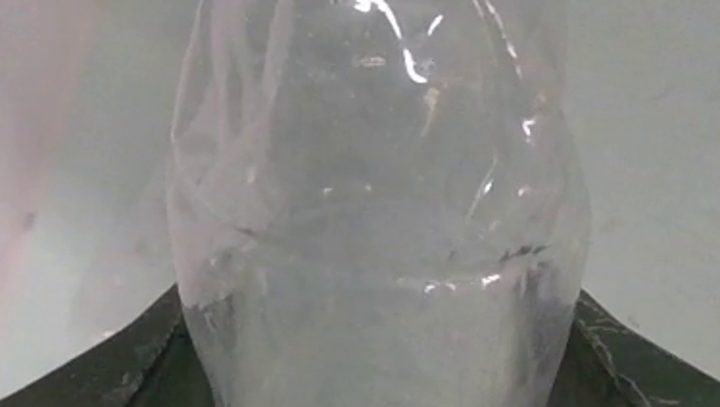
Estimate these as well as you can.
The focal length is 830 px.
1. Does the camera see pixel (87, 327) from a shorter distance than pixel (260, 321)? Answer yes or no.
No.
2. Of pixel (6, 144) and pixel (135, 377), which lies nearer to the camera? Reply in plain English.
That's pixel (135, 377).
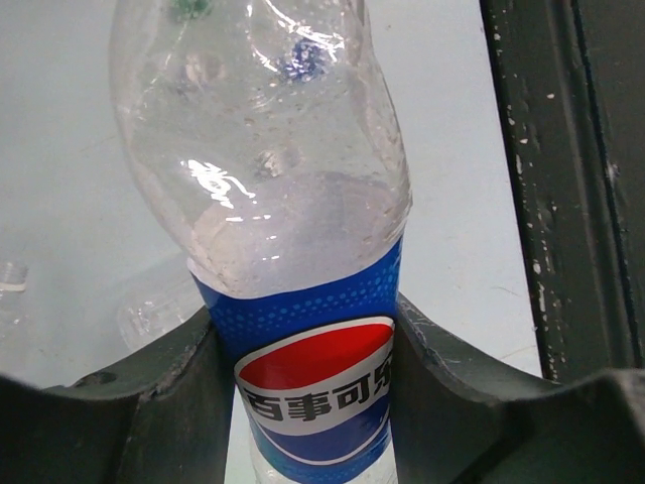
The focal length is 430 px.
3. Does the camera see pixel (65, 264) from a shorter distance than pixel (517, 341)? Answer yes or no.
No.
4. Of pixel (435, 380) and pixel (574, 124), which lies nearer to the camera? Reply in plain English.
That's pixel (435, 380).
